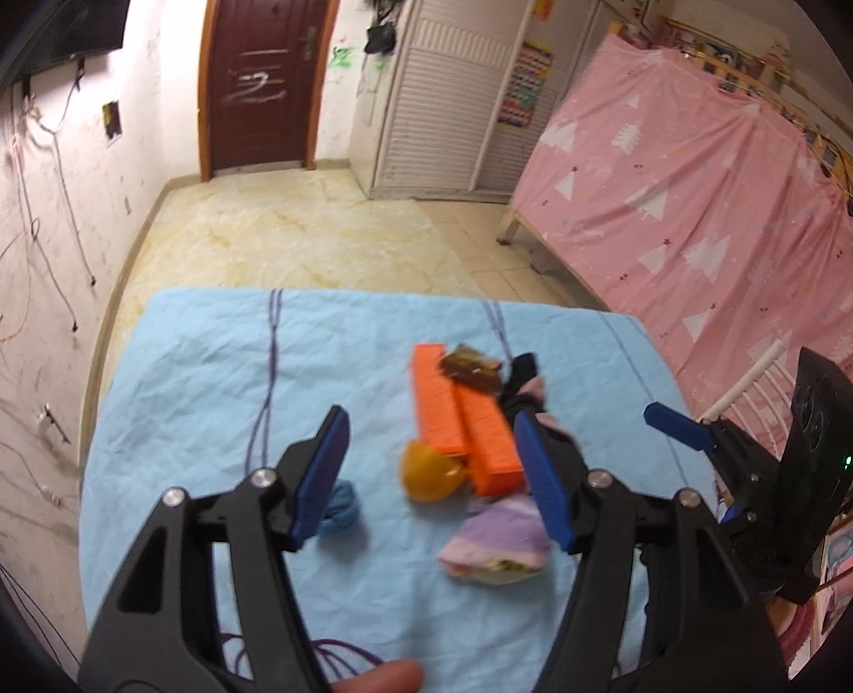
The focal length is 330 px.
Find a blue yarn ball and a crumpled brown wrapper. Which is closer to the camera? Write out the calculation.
Blue yarn ball: at (341, 507), depth ≈ 15.3 cm
Crumpled brown wrapper: at (472, 368), depth ≈ 22.9 cm
Depths: 15.3 < 22.9
Answer: blue yarn ball
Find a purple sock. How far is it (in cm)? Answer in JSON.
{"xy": [496, 539], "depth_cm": 14.7}
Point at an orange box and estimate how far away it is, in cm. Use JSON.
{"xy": [455, 421], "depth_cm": 19.8}
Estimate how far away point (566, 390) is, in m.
0.282
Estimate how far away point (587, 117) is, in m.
1.258
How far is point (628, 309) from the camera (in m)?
1.278
